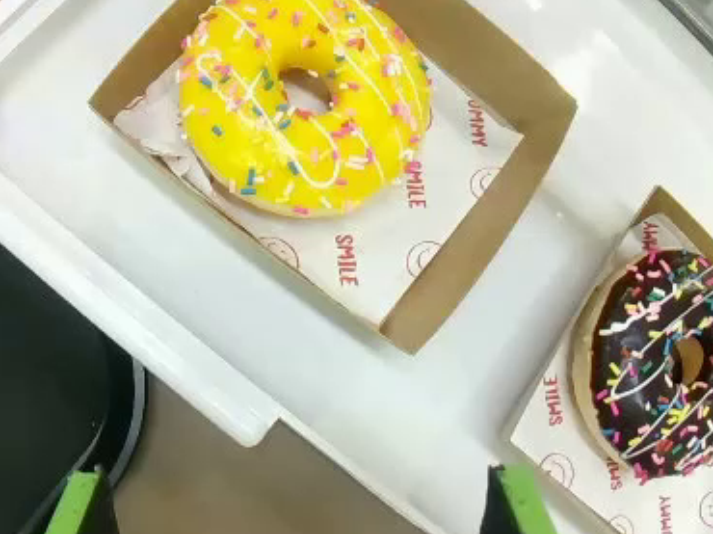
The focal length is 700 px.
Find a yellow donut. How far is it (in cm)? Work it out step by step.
Location: (291, 159)
Edge pixels: (211, 8), (387, 184)
Size in the image = √((387 − 211)² + (184 − 8)²) = 249 px
True size ≈ 8.9 cm
Depth = focal length × true size / size in the image = 700 × 8.9 / 249 = 25.0 cm
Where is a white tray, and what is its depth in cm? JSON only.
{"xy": [16, 147], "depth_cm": 24.5}
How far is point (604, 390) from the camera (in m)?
0.24
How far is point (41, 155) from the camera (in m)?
0.25
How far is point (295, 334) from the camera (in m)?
0.26
